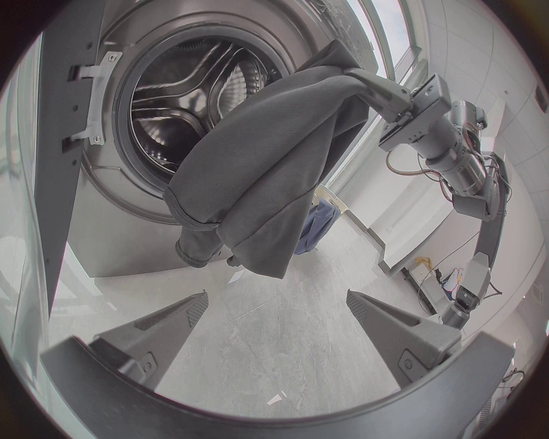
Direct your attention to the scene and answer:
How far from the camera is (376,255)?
5.690 feet

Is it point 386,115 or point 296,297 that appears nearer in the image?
point 386,115

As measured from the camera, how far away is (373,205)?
2.07 meters

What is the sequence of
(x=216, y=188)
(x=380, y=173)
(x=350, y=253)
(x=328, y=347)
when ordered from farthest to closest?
(x=380, y=173) → (x=350, y=253) → (x=328, y=347) → (x=216, y=188)

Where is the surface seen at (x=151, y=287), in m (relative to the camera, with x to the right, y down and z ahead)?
(-0.373, 0.211, 0.346)

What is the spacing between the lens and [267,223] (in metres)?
0.13

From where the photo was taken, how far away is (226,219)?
143 mm

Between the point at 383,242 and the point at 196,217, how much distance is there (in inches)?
116.76

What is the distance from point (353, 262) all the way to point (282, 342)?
1001 mm

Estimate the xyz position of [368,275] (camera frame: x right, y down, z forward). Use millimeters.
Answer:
(867, 527, 1171)

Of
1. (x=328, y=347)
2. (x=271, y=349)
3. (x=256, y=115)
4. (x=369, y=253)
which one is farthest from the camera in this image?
(x=369, y=253)

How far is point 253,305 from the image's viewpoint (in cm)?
49.2

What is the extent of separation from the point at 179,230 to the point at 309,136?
357mm

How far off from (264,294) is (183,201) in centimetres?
53.0

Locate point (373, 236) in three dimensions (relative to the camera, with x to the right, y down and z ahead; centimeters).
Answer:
(177.3, 31.4, 235.2)

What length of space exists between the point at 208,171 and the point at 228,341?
0.48 m

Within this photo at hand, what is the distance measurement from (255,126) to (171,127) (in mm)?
468

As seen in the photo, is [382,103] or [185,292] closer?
[382,103]

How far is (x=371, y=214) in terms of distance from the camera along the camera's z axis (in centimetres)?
212.0

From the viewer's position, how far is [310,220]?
2.190 ft

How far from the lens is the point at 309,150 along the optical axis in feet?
0.37

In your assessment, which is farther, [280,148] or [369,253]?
[369,253]

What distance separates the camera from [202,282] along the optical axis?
0.46 metres
